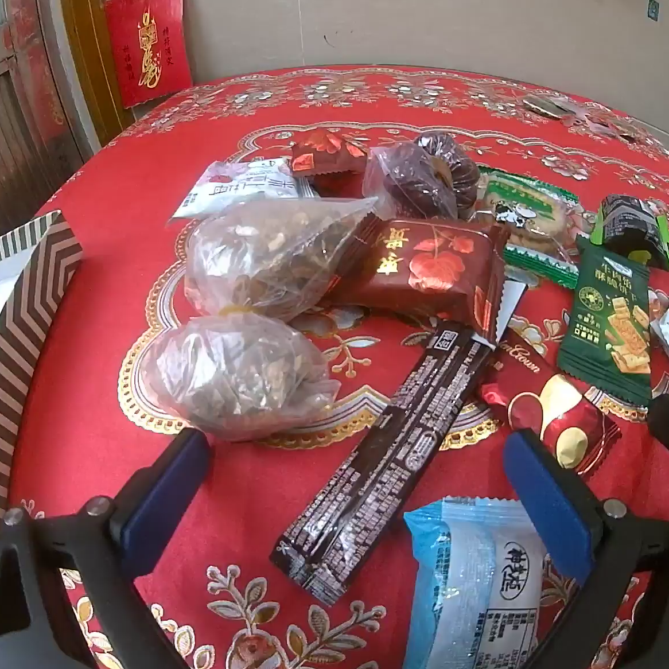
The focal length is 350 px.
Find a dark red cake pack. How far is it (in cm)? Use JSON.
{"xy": [430, 273], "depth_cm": 11.8}
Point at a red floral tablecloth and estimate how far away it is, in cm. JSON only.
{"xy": [91, 302], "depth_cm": 15.4}
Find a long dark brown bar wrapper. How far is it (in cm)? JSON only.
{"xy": [389, 451], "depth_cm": 10.0}
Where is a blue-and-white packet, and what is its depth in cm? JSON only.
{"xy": [475, 583], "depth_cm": 6.8}
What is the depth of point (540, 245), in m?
0.152
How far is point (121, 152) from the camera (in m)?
0.286
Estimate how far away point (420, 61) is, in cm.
45.6
